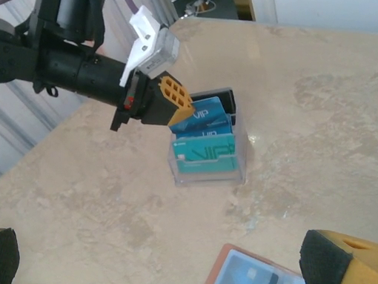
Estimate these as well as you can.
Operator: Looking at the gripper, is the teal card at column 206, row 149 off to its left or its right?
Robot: right
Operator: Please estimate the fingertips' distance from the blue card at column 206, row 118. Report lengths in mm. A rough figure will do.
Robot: ~359 mm
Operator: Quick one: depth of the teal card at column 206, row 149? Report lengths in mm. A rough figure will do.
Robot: ~430 mm
